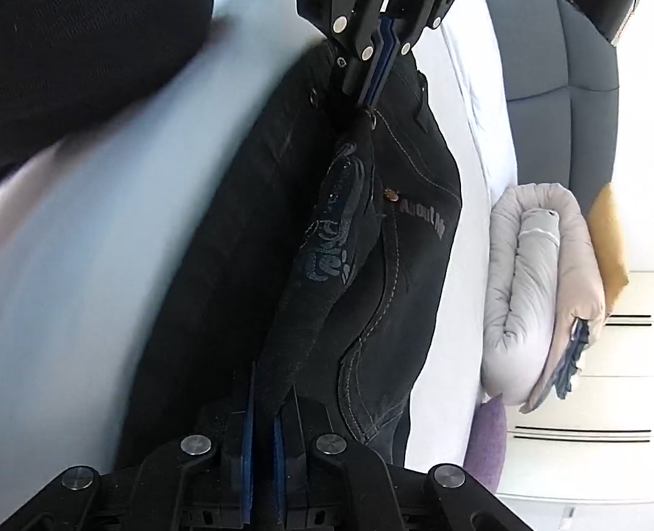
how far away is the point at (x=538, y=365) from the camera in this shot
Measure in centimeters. 115.2 cm.
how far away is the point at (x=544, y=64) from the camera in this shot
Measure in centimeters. 132.0 cm.
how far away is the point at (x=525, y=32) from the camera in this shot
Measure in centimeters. 120.9 cm.
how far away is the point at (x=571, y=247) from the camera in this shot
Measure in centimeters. 118.9 cm.
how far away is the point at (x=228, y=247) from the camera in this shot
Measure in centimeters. 11.7 cm.
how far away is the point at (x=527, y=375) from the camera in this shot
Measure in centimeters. 117.3 cm.
